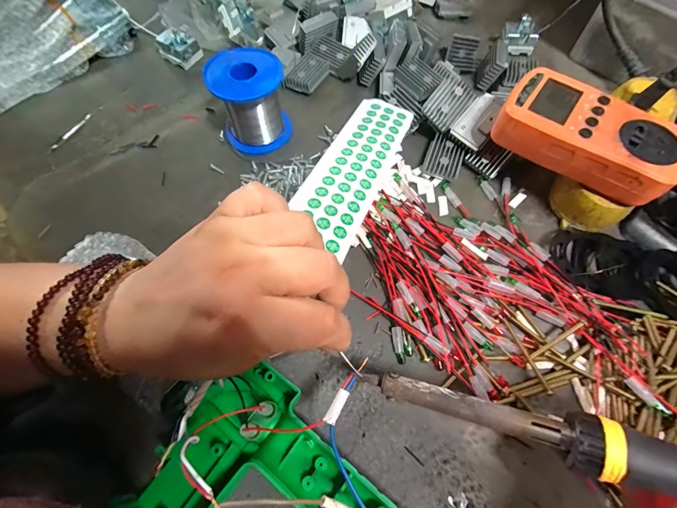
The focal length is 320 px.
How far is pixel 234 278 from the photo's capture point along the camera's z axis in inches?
5.41

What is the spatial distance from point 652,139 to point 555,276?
4.59 inches

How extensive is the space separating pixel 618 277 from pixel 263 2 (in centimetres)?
46.4

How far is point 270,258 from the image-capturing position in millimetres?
146

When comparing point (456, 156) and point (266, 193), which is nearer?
point (266, 193)

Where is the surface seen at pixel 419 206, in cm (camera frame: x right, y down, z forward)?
(7.3, -4.3, 28.4)

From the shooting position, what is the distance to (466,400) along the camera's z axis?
156 millimetres

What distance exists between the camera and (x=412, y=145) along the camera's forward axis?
0.322 metres

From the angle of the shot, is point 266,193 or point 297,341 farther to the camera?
point 266,193

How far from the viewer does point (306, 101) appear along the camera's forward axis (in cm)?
34.1

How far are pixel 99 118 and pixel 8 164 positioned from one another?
0.284ft

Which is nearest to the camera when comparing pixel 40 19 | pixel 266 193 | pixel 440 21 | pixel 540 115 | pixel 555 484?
pixel 266 193

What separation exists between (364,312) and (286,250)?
11.6cm

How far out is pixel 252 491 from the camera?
0.198 meters

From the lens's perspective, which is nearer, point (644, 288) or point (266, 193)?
point (266, 193)

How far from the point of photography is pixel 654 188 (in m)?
0.223

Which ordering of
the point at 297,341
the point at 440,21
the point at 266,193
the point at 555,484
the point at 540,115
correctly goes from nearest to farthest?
the point at 297,341
the point at 266,193
the point at 555,484
the point at 540,115
the point at 440,21

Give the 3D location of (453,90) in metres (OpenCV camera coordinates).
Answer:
(0.108, -0.153, 0.298)

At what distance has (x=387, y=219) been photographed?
0.911ft

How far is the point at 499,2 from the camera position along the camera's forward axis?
441mm

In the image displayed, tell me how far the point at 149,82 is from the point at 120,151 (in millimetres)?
105

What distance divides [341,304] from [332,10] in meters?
0.356

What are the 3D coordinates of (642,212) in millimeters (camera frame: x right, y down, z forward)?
(267, -36, 278)
